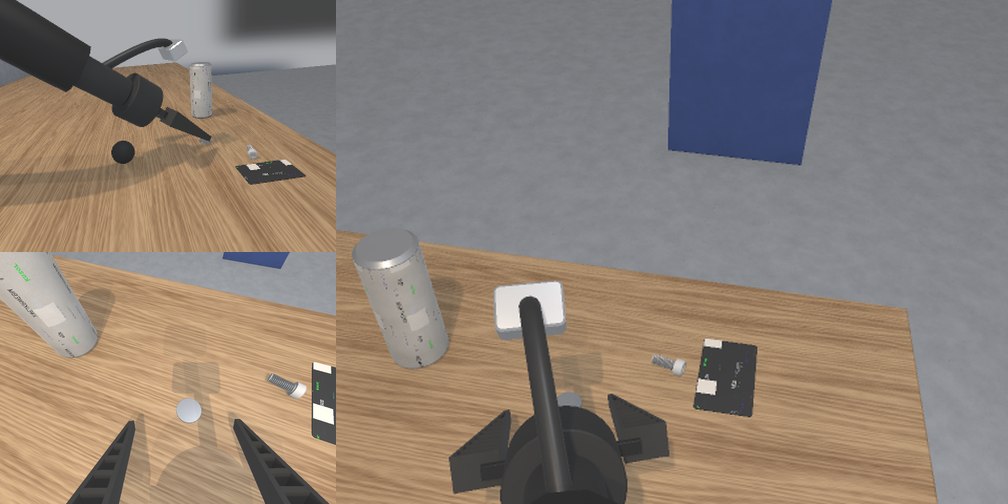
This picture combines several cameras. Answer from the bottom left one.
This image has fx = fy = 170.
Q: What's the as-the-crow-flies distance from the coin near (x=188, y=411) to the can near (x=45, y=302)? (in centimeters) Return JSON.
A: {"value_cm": 15.6}
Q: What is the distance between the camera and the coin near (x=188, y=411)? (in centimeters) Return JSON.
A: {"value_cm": 16.7}
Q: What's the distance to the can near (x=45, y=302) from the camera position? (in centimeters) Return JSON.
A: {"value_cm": 13.8}
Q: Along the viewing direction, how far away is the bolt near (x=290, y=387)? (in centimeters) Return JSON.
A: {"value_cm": 16.5}
